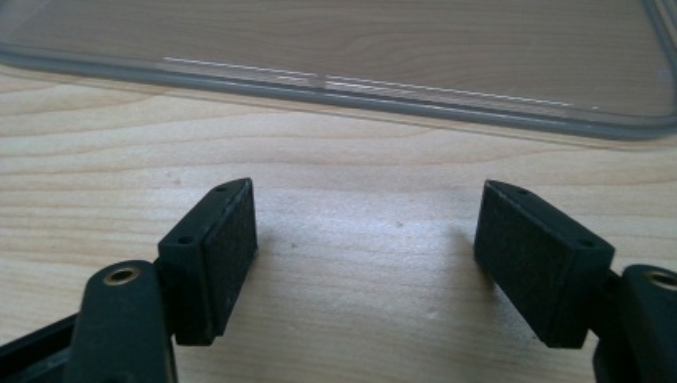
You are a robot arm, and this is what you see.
**How much farther than the spot at (470, 355) is the spot at (613, 176) from the camera? Round it.**
Depth difference is 3 cm.

**How much farther than the spot at (570, 305) is the spot at (98, 142) from the camera? Round it.**
Depth difference is 6 cm.

**What depth would a depth sensor at the camera report for the spot at (660, 128)? Round it.**
Around 12 cm.

